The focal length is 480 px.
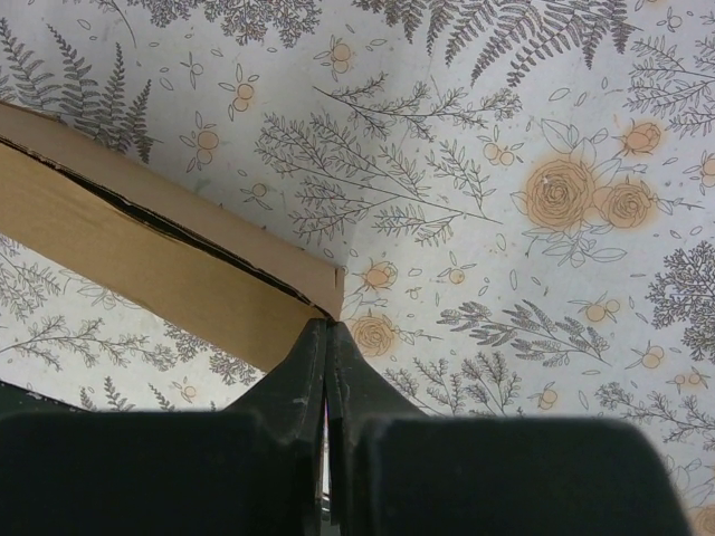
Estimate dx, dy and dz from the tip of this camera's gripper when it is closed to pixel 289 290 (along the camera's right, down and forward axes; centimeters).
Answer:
(-1.4, -1.2, 1.7)

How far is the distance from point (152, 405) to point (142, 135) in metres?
0.175

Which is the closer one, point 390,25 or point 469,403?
point 390,25

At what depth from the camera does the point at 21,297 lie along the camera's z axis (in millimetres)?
302

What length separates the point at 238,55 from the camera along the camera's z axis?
0.283 meters

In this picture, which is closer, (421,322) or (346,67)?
(346,67)

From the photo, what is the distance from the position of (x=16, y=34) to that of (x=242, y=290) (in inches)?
9.93

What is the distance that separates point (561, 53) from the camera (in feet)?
0.934

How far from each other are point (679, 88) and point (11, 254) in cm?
42.0

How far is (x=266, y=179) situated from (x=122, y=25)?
0.125m

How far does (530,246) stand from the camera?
11.84 inches

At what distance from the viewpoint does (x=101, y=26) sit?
279mm

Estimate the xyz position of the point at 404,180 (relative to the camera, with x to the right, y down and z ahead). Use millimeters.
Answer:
(28, -53, 294)

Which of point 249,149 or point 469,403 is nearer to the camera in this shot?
point 249,149

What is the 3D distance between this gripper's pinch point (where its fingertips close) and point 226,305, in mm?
40

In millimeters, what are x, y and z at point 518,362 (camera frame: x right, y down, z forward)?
(102, 60, 311)

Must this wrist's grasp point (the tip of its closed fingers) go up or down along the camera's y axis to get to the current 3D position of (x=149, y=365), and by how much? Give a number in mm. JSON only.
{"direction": "down", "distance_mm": 44}

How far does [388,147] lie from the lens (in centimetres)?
29.1

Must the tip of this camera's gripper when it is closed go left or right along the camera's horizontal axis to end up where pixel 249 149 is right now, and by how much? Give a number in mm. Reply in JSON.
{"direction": "left", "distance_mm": 56}

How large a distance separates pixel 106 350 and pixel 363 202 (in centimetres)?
19.4

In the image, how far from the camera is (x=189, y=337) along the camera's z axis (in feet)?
1.008

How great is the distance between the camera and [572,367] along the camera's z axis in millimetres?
312

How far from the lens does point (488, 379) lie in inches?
12.31

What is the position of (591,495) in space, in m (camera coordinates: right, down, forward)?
(0.015, 0.014, 0.031)

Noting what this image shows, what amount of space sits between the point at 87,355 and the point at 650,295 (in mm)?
361
